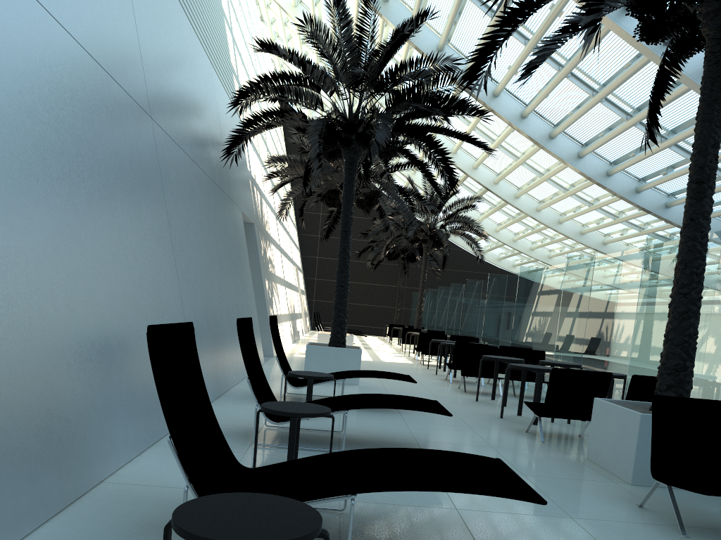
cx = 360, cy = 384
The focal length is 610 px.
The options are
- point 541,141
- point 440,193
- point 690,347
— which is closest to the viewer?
point 690,347

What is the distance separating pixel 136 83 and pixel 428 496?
5.14m

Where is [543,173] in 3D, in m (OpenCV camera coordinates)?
(5.95, -6.87, 19.98)

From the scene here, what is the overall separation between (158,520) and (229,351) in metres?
6.12

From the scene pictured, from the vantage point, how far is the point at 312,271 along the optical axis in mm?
35513

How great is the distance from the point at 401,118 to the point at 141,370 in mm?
7641

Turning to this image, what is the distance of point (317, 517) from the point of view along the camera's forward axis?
2350 millimetres

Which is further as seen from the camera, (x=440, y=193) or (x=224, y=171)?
(x=440, y=193)

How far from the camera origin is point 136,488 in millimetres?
4116

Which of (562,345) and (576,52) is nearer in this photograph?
(562,345)

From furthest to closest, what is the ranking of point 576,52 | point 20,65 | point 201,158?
1. point 576,52
2. point 201,158
3. point 20,65

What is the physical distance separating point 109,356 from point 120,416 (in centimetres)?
46

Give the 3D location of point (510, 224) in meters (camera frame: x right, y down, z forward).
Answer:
(6.54, -6.97, 26.82)

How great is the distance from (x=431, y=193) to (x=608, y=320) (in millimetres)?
14299

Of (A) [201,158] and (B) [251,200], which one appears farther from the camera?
(B) [251,200]

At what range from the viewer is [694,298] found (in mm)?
5731

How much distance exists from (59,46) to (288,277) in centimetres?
1916

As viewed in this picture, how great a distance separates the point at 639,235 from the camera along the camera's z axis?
20.6 m

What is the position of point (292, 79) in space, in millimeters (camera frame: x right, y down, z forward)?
(-1186, -5319, 10717)

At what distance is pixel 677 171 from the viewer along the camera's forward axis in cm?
1499

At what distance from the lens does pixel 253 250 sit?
15.0 metres

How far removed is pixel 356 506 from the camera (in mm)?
4152

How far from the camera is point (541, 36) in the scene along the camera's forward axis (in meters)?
13.0
